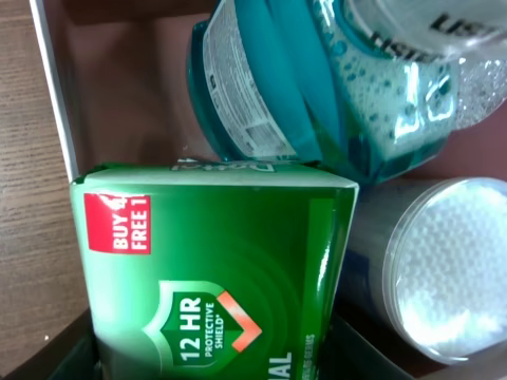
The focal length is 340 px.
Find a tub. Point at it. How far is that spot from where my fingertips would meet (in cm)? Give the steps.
Where the fingertips would meet: pixel (207, 312), depth ≈ 9.5 cm
Tub: pixel (465, 265), depth ≈ 14.3 cm
Forward = object depth − fingertip depth = 14.3 − 9.5 = 4.8 cm
Right of the fingertips ≈ 10.8 cm
Down from the fingertips ≈ -0.2 cm
Straight-line distance = √(forward² + right² + down²) = √(4.8² + 10.8² + (-0.2)²) = 11.8 cm
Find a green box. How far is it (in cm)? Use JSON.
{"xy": [211, 276], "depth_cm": 6.4}
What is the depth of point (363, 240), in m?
0.15
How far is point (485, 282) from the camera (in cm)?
14.6
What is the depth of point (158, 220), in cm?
6.2
